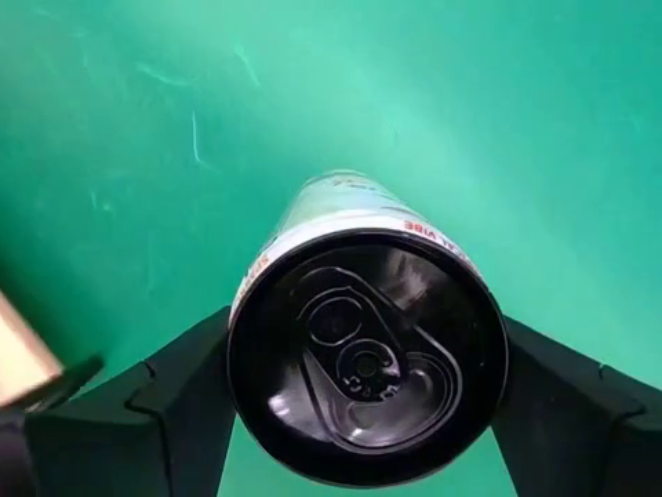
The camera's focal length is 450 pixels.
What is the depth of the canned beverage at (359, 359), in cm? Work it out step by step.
Physical span ~ 5.5 cm
Endpoints: (289, 465), (443, 235)
Apparent span = sqrt((443 - 289)**2 + (465 - 235)**2) = 277 px
Distance = focal length * physical span / apparent span = 450 * 5.5 / 277 = 8.9 cm
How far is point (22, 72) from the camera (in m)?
0.315
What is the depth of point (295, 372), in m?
0.089
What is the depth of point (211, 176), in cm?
29.7
